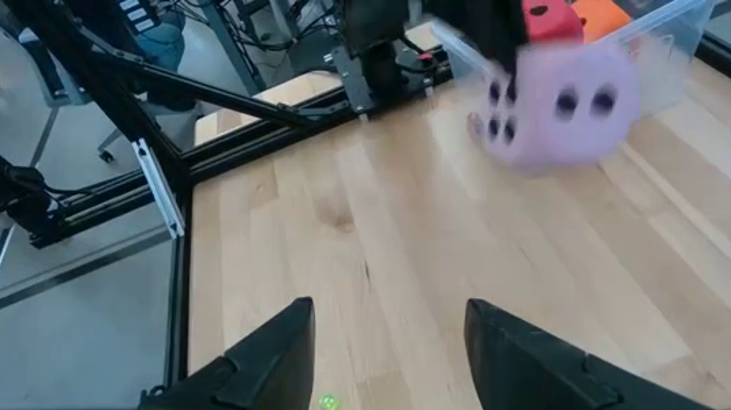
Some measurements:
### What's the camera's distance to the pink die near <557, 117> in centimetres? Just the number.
32.5

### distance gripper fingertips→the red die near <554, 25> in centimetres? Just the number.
41.3

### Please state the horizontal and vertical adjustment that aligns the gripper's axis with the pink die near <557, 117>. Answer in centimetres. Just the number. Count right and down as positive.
13.9, -2.8

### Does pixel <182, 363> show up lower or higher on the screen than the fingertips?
lower

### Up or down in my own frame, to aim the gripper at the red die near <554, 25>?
up

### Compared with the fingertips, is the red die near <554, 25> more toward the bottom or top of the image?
top

